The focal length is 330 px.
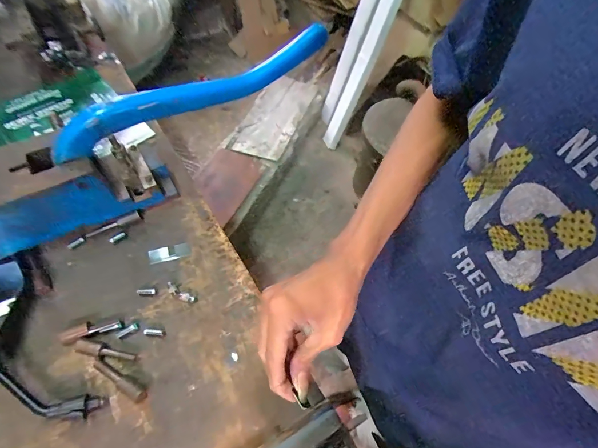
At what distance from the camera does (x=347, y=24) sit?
1.996 m

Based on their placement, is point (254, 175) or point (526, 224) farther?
point (254, 175)

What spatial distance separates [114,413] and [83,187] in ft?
1.002

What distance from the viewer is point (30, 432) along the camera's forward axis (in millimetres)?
408

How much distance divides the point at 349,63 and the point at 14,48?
1334mm

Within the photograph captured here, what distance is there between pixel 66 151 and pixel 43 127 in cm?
27.2

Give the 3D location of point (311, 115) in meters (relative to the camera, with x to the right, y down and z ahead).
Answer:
(0.069, -0.585, 1.799)

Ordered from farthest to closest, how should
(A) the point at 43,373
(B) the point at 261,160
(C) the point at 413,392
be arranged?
(B) the point at 261,160
(A) the point at 43,373
(C) the point at 413,392

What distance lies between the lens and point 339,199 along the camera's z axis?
156.7 cm

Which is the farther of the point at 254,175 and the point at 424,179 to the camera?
the point at 254,175

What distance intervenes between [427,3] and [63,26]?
1.208 metres

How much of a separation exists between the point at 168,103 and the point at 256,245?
885 millimetres

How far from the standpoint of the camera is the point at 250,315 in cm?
49.5

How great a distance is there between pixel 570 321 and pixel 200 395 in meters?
0.414

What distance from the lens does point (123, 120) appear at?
1.601 feet

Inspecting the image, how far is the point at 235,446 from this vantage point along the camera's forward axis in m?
0.404

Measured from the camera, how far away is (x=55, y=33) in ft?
2.515

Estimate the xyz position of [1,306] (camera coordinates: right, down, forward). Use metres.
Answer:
(-0.453, 0.126, 0.507)

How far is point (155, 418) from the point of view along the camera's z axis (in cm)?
41.8

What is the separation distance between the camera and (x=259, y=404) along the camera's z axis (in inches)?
16.77

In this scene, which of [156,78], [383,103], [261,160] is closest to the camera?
[383,103]

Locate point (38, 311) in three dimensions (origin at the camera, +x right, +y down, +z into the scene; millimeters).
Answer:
(-374, 125, 479)

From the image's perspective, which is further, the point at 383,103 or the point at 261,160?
the point at 261,160
